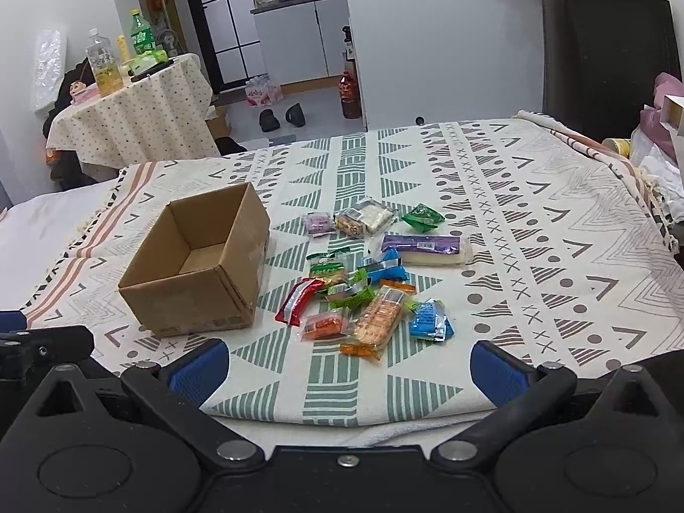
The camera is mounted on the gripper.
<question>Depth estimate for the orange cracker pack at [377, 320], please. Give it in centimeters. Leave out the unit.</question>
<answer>38.6</answer>
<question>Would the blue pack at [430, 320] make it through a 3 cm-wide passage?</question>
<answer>no</answer>
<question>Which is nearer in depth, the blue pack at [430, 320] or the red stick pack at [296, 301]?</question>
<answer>blue pack</answer>
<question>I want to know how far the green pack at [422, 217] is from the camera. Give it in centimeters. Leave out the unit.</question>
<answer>52.1</answer>
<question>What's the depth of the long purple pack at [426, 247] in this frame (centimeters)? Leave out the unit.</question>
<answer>46.1</answer>
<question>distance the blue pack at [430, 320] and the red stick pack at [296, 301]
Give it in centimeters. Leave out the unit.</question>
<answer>15.6</answer>
